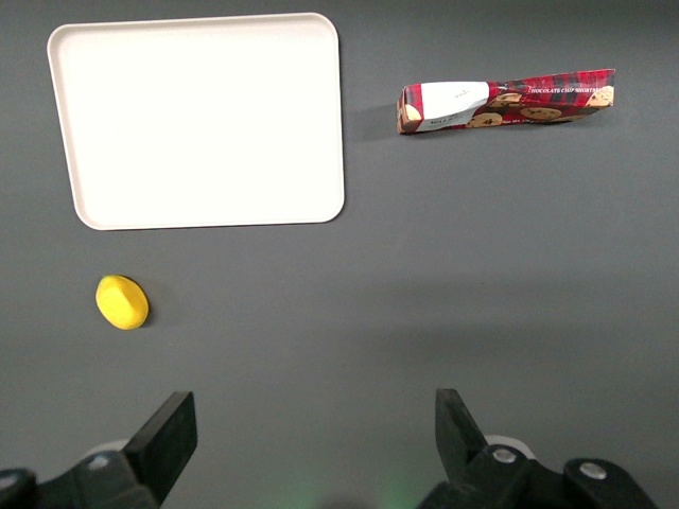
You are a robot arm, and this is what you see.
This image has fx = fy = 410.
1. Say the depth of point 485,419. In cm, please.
It's 62.7 cm away.
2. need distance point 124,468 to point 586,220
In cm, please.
I get 61.4 cm.
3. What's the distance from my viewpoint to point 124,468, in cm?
Maybe 10.1 cm.
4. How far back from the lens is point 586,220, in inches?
Maybe 22.2 in.
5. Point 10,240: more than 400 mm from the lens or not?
yes
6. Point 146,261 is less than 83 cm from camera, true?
yes
